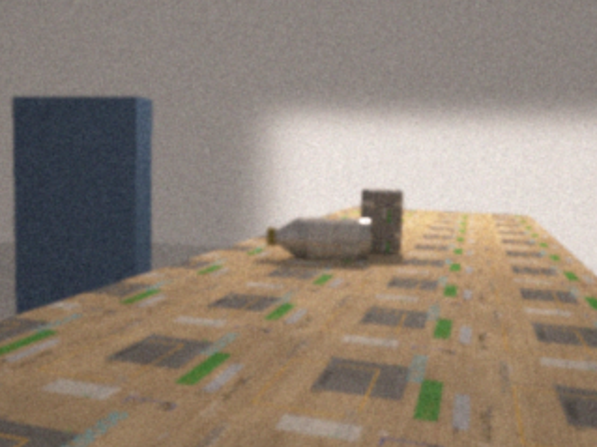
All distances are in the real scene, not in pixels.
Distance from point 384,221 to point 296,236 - 170mm
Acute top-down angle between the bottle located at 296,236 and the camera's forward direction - 87 degrees
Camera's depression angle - 7 degrees
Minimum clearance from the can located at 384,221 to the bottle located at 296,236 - 30mm
